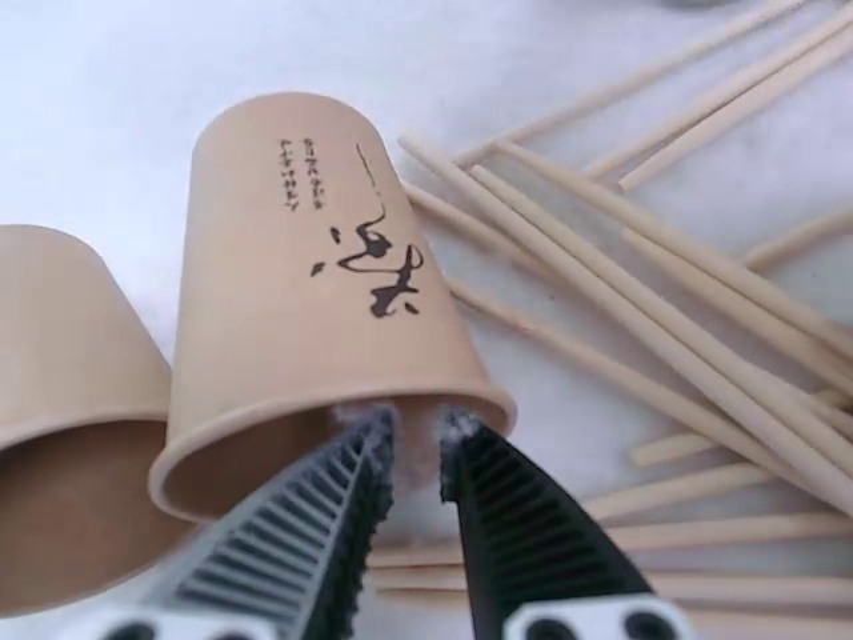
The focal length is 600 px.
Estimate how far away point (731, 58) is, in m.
0.146
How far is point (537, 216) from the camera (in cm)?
14.7
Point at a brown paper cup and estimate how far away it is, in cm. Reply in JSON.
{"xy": [84, 372], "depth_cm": 12.5}
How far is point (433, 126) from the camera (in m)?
0.165
